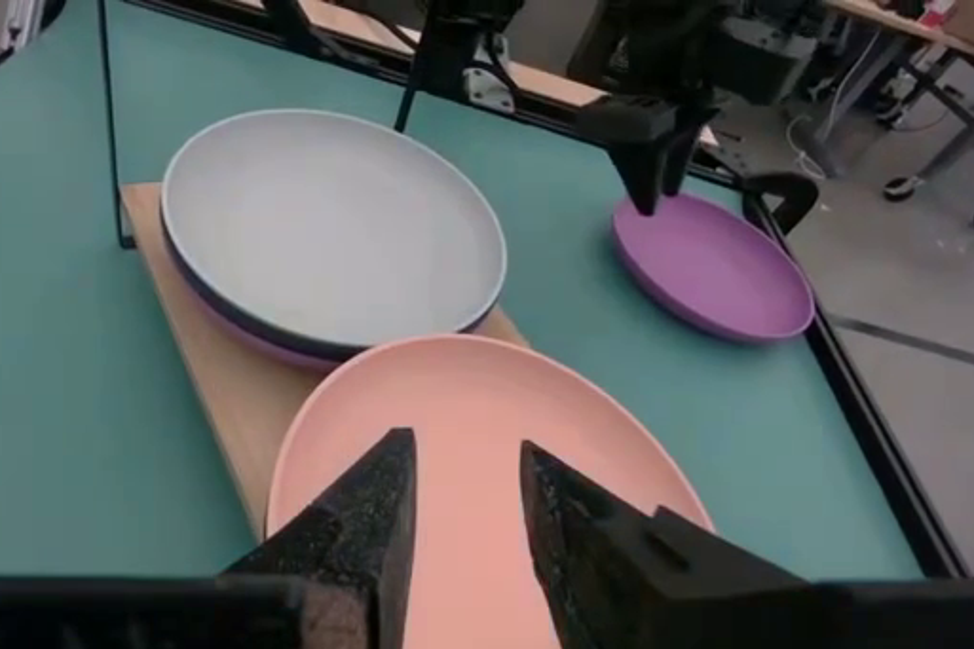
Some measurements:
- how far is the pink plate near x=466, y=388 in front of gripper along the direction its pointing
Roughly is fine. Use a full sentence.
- Ignoring sideways offset, the pink plate near x=466, y=388 is ahead of the fingertips along the gripper's axis by 16 centimetres.
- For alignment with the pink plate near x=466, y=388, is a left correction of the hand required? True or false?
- False.
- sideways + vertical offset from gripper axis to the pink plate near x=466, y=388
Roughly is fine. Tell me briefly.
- You'd move 2 centimetres to the right and 6 centimetres down.
